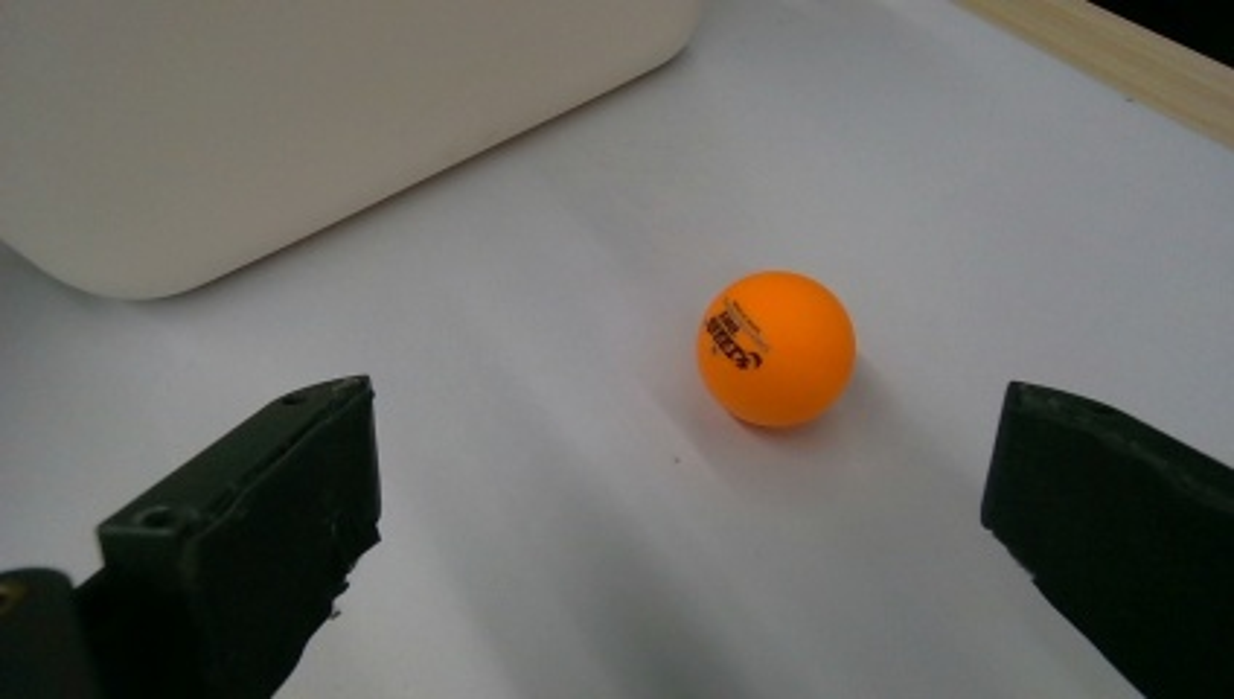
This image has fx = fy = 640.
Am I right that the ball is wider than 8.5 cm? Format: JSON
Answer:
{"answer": false}
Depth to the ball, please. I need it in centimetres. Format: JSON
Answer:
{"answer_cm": 14.8}
